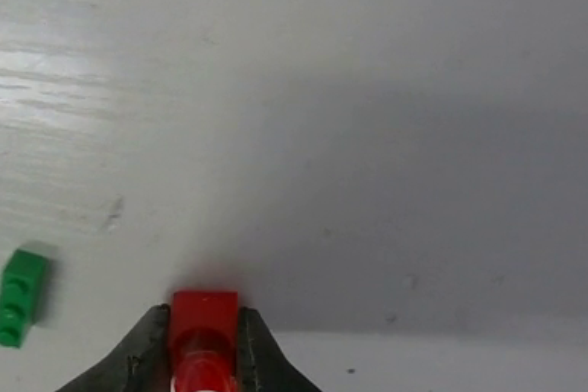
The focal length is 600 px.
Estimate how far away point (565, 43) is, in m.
0.110
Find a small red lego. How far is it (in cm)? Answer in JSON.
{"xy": [204, 308], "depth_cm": 13.8}
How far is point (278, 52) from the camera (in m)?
0.115
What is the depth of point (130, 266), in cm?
14.6
